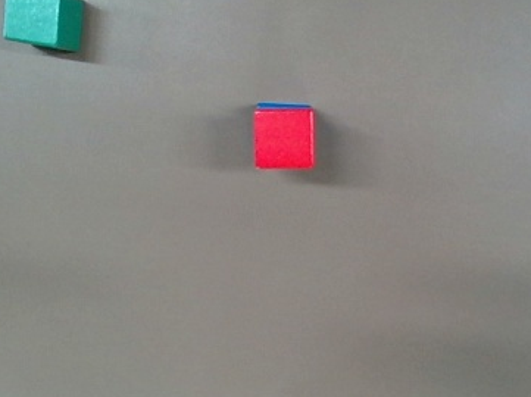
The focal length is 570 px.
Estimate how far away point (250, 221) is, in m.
0.58
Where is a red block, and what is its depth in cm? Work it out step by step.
Pixel: (283, 137)
Edge pixels: (284, 103), (284, 169)
Apparent size = 169 - 103 = 66 px
True size ≈ 5.5 cm
Distance = focal length × true size / apparent size = 570 × 5.5 / 66 = 47.5 cm
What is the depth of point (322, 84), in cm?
55.8
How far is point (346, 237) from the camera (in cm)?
58.6
